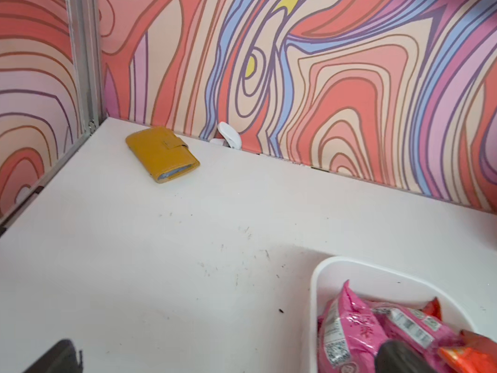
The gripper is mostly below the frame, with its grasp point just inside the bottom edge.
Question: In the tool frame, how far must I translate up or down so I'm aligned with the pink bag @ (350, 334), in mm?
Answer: Move 117 millimeters down.

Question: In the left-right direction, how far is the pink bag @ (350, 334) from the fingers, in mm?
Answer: Probably 96 millimeters to the right.

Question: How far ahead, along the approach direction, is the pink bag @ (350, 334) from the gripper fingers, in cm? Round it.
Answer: 10 centimeters more.

